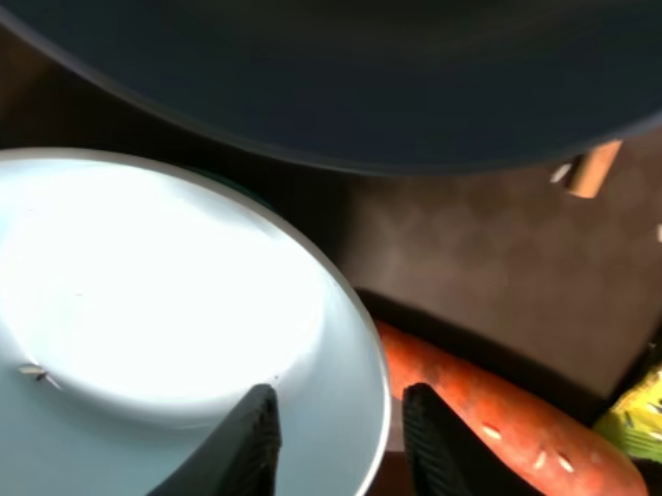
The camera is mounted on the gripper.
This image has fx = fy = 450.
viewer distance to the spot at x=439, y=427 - 7.1 centimeters.
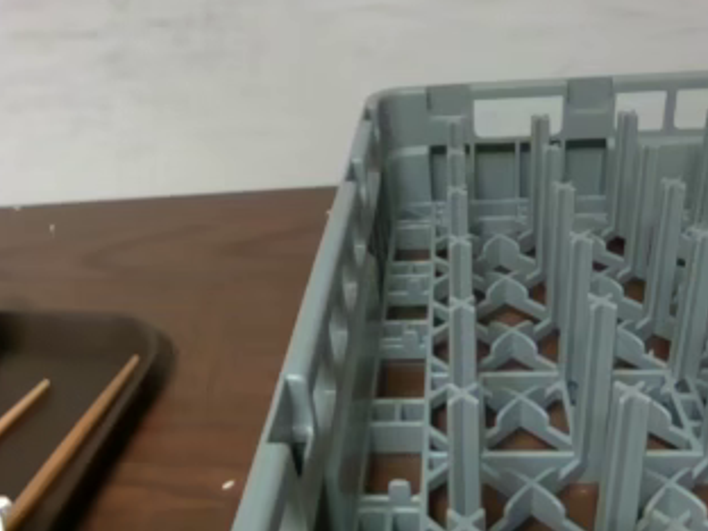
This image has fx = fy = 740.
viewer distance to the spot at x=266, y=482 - 20.0 centimeters.
